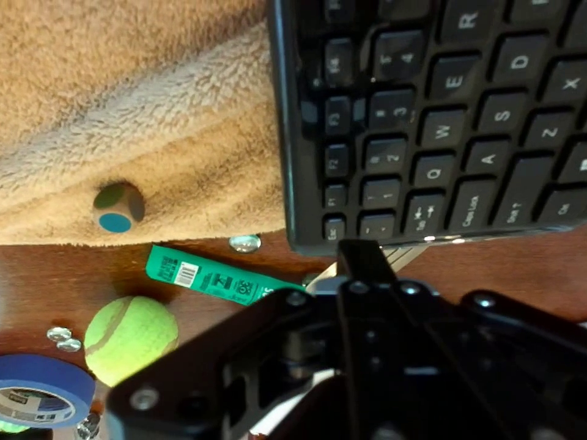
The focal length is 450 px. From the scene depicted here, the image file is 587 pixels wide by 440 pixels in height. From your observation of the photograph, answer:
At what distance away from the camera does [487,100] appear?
0.150m

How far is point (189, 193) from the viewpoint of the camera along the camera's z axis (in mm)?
230

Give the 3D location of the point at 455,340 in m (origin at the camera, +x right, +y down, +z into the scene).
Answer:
(0.035, 0.026, 0.098)

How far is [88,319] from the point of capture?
0.355 meters

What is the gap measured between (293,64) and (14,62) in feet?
0.385

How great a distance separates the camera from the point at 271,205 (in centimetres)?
23.4

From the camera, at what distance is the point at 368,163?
0.540 feet

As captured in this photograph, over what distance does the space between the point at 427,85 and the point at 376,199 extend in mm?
48

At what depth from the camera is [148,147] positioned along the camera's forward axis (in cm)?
18.8

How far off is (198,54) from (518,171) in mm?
131

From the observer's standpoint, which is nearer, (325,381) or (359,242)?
(325,381)

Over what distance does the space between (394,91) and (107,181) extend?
0.152m

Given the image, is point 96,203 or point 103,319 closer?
point 96,203

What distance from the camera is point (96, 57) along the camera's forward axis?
0.573 ft

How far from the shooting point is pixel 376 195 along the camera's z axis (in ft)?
0.579

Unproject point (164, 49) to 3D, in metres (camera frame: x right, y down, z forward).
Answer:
(-0.051, -0.067, 0.174)

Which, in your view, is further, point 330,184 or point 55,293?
point 55,293
